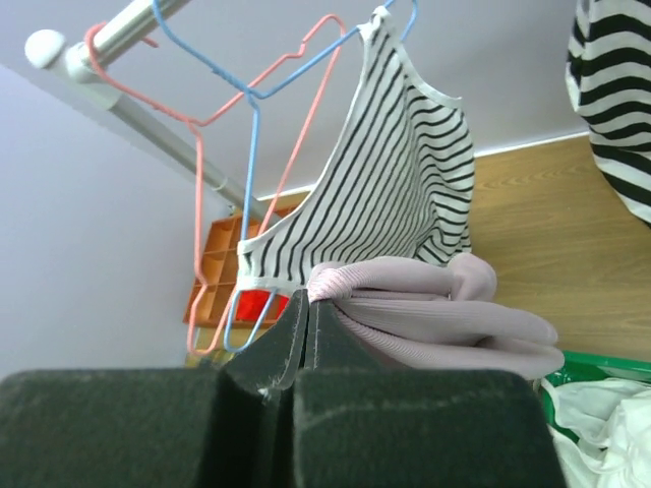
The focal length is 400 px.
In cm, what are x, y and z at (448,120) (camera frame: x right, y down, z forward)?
(14.3, -15.0, 47.4)

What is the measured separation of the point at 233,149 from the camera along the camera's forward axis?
33.79 inches

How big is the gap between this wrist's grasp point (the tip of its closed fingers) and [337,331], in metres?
0.049

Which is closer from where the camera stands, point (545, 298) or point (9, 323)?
point (545, 298)

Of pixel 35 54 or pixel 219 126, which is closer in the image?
pixel 35 54

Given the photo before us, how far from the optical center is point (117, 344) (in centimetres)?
82.1

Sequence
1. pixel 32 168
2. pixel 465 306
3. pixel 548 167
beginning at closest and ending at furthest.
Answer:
pixel 465 306 → pixel 548 167 → pixel 32 168

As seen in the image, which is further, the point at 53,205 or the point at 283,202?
the point at 283,202

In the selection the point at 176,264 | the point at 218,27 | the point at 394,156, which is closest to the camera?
the point at 394,156

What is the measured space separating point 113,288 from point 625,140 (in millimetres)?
904

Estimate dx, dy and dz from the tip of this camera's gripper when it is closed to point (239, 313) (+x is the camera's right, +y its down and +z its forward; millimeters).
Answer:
(-170, 115, 644)

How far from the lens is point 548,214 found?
609 millimetres

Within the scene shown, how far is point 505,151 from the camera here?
2.280ft

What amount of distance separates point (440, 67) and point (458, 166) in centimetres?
17.1

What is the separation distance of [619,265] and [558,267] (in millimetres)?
72

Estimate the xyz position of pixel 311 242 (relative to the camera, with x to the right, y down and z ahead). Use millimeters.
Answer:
(-16, -3, 380)

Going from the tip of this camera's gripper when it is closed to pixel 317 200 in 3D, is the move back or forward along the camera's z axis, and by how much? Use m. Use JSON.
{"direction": "forward", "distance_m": 0.215}

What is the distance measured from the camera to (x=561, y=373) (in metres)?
0.490

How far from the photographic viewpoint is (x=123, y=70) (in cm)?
69.2

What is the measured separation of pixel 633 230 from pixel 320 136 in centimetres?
52.5

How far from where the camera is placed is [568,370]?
1.600 ft

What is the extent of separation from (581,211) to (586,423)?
29.5 cm

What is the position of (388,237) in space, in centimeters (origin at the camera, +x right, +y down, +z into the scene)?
(7.5, -1.1, 50.1)

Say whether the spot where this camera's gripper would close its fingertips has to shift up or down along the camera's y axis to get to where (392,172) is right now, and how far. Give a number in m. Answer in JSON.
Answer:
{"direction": "up", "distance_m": 0.103}

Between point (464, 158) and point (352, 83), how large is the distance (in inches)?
9.37

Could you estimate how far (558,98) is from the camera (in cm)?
59.3

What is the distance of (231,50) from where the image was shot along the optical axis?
0.616 metres
